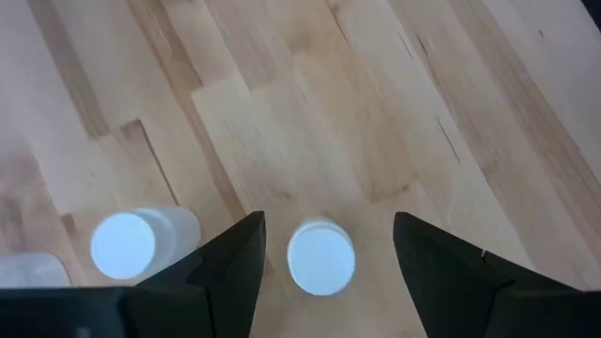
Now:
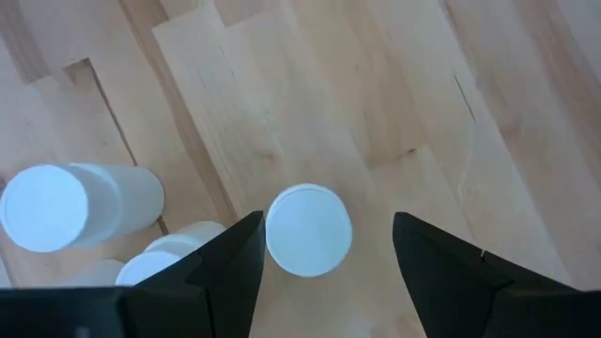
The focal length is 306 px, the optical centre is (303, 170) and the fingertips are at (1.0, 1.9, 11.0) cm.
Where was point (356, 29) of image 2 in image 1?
[355, 87]
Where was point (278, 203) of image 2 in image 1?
[298, 238]
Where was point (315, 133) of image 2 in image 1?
[325, 175]
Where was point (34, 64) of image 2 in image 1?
[97, 123]
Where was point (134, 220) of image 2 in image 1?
[181, 252]
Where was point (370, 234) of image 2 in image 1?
[373, 258]
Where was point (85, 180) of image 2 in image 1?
[153, 225]
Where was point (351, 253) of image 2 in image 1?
[357, 277]
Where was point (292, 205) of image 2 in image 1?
[309, 239]
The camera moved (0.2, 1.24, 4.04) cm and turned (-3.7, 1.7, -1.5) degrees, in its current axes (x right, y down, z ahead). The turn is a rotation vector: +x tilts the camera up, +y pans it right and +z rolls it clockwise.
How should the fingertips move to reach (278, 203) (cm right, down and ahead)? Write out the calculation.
In image 1: (298, 238)
Lens distortion: small, but the parallax is too slight for a reliable depth
Depth ≈ 12.5 cm
Right of the camera = (x − centre x) × depth / focal length = (278 − 303) × 12.5 / 306 = -1.0 cm
Down from the camera = (y − centre y) × depth / focal length = (203 − 170) × 12.5 / 306 = 1.3 cm
From the fingertips = (right, down, depth) − fingertips = (-1.0, 1.3, 12.5) − (1.0, 1.9, 11.0) = (-2.0, -0.6, 1.5) cm
Between the fingers? no
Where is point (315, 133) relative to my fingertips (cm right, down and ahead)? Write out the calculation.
In image 1: (325, 175)
Lens distortion: small
Corrected for the turn = (325, 175) rotated by (3.7, -1.7, 1.5) degrees = (316, 156)
Parallax in y = 156 − 133 = 23 px
Pixels from centre = 156 − 170 = -14 px
Depth = (focal length × move down − pixels from centre × move ahead) / parallax = (306 × 1.24 − (-14) × 4.04) / 23 = (379.44 − (-56.56)) / 23 = 436 / 23 = 19.0 cm
Right of the camera = (x − centre x) × depth / focal length = (315 − 303) × 19.0 / 306 = 0.7 cm
Down from the camera = (y − centre y) × depth / focal length = (133 − 170) × 19.0 / 306 = -2.3 cm
From the fingertips = (right, down, depth) − fingertips = (0.7, -2.3, 19.0) − (1.0, 1.9, 11.0) = (-0.3, -4.2, 8.0) cm
Between the fingers? no
